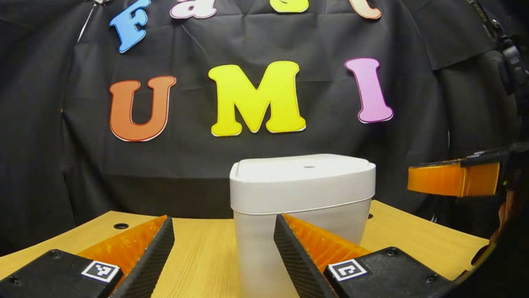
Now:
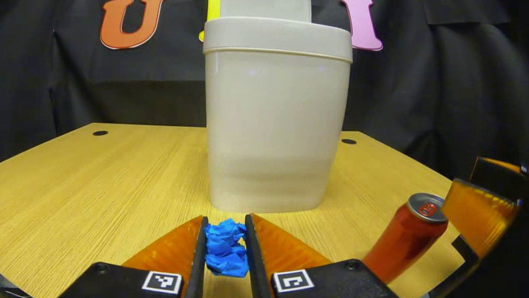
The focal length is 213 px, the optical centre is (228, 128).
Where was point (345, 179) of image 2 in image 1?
hidden
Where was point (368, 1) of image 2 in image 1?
[375, 64]
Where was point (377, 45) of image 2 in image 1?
[388, 114]
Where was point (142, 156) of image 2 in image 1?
[171, 261]
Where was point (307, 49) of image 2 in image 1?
[338, 200]
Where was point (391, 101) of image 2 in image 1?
[405, 165]
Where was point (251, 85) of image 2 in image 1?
hidden
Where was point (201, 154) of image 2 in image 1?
[226, 253]
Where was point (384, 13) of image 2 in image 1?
[390, 71]
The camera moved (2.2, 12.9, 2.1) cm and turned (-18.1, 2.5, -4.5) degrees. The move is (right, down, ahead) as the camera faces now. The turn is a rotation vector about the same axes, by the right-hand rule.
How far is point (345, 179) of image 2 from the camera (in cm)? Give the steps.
Same point in image 1: hidden, so can't triangulate
Depth ≈ 36.3 cm
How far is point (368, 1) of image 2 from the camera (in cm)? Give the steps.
Same point in image 1: (375, 64)
Lens distortion: too large to triangulate
Depth ≈ 55.0 cm
